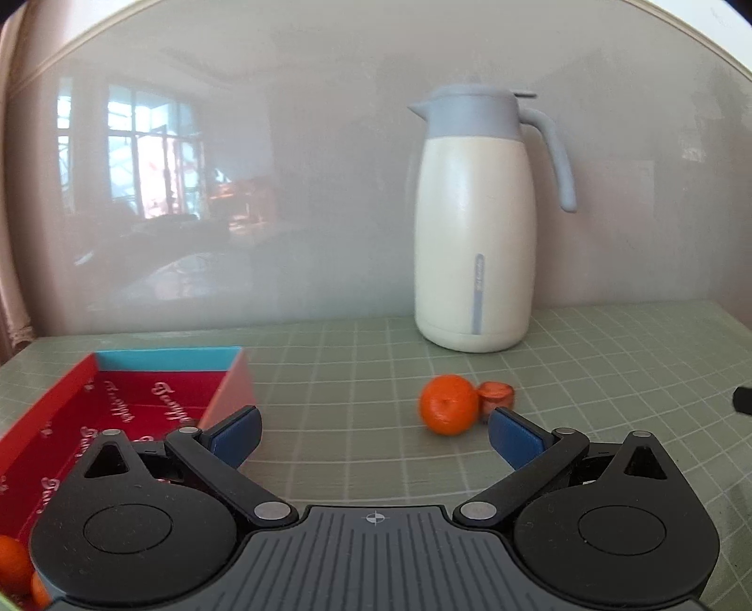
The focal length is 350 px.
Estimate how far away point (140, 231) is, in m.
0.411
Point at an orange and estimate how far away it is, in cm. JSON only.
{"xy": [447, 402], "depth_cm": 21.9}
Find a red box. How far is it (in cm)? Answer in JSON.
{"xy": [144, 393], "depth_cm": 25.8}
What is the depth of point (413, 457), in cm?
21.6
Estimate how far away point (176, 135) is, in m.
0.363
